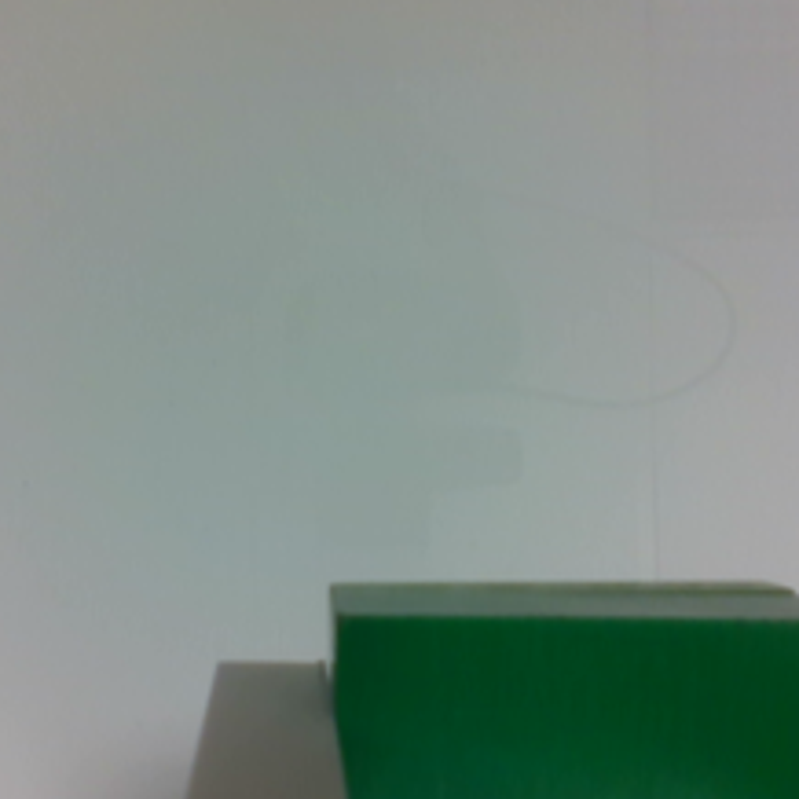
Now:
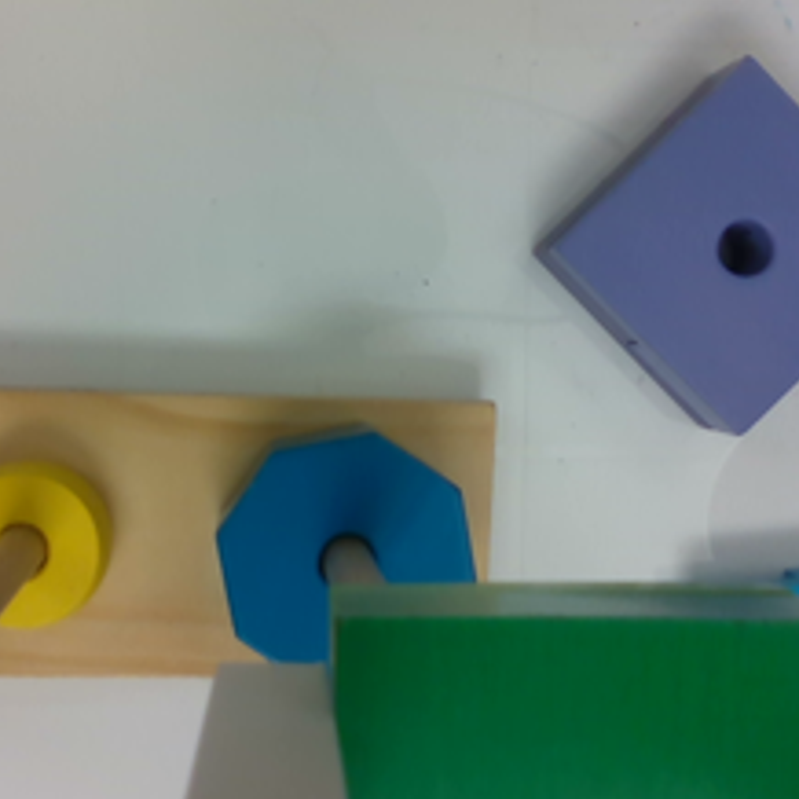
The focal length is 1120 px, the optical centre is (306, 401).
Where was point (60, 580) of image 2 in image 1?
out of view
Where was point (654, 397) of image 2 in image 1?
out of view
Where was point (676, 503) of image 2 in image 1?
out of view
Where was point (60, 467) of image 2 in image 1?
out of view
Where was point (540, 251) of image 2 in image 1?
out of view
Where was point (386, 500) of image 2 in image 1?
out of view
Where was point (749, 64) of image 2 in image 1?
out of view
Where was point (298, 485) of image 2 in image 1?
out of view
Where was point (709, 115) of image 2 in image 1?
out of view
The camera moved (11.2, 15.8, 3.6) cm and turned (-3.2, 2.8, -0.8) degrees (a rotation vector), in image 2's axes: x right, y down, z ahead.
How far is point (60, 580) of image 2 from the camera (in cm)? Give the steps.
Same point in image 1: out of view, so can't triangulate
Estimated depth ≈ 31.9 cm
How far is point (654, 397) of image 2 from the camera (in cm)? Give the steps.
Same point in image 1: out of view, so can't triangulate
Estimated depth ≈ 36.2 cm
